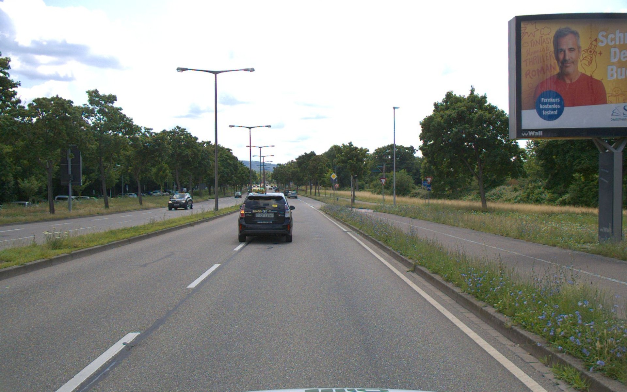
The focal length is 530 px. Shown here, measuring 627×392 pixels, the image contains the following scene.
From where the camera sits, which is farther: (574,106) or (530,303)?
(574,106)

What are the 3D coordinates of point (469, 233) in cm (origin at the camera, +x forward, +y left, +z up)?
(1827, -523, -133)

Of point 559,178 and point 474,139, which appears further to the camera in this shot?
point 474,139

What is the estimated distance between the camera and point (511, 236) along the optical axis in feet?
53.4

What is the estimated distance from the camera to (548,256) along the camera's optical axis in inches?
447

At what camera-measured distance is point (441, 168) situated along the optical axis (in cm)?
5619

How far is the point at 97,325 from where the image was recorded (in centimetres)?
612

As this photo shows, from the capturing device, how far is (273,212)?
1568 cm

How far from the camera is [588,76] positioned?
1284 cm

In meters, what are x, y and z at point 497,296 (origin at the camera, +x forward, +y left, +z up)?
(6.99, -2.37, -1.31)

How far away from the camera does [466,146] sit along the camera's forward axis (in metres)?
50.4

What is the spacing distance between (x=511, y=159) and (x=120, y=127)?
123ft

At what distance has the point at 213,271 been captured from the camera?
1050 cm

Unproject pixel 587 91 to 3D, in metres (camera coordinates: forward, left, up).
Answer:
(12.85, -6.56, 2.36)

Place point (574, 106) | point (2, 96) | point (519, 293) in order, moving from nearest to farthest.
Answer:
point (519, 293) < point (574, 106) < point (2, 96)

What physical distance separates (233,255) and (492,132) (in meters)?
40.0

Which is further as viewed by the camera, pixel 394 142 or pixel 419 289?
pixel 394 142

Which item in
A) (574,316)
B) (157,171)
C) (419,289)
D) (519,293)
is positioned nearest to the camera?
(574,316)

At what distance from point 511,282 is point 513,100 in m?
7.37

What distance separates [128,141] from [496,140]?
118 ft

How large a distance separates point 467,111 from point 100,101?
35765 millimetres

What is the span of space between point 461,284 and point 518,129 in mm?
5872

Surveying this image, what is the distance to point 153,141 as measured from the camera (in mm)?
62442
